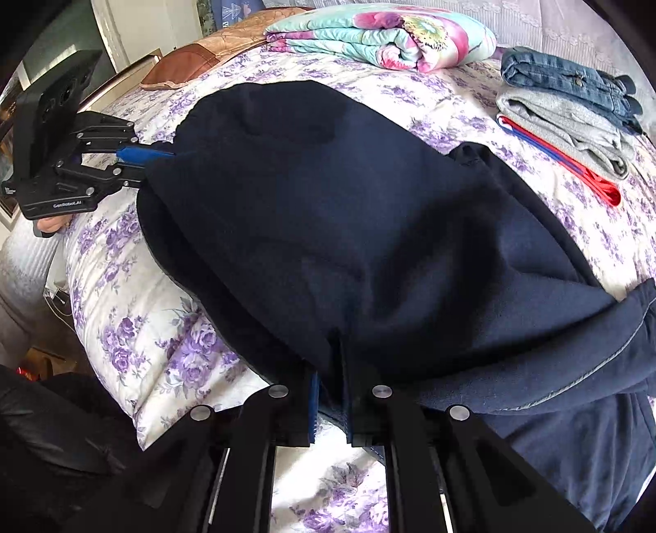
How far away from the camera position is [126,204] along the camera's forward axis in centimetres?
19.4

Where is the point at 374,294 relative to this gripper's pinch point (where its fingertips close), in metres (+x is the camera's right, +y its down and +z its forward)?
(0.022, -0.029, 0.002)

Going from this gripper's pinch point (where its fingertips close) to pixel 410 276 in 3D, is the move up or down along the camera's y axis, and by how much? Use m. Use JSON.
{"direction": "up", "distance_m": 0.038}

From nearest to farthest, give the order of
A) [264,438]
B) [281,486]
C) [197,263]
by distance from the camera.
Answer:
[264,438] < [281,486] < [197,263]

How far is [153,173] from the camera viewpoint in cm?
13.5

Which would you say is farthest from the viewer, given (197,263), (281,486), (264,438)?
(197,263)

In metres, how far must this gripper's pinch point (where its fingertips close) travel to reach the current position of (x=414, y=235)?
0.080

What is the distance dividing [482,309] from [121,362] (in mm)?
232

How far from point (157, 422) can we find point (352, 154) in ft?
0.705

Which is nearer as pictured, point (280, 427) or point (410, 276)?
point (280, 427)

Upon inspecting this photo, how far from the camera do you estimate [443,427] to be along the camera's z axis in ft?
0.210

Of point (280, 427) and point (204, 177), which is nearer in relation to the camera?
point (280, 427)

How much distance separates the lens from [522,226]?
0.417ft

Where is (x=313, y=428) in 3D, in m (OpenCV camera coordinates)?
(-0.005, 0.047, 0.070)

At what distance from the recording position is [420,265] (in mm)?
130

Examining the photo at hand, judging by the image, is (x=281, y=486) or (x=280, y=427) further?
(x=281, y=486)

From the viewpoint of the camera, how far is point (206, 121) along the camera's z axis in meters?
0.171

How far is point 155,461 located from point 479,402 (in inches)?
4.99

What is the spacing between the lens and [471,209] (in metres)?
0.136

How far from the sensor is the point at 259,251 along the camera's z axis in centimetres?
12.8

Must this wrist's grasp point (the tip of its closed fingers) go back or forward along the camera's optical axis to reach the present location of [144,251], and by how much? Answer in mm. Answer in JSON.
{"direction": "forward", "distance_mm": 27}

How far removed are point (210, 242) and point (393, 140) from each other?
0.444ft

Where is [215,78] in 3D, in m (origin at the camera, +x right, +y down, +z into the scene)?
(-0.217, -0.380, 0.327)

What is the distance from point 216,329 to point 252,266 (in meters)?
0.039

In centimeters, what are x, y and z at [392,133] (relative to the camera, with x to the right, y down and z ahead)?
(4.4, -10.2, 15.1)

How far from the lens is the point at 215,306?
0.124 meters

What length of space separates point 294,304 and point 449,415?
0.272ft
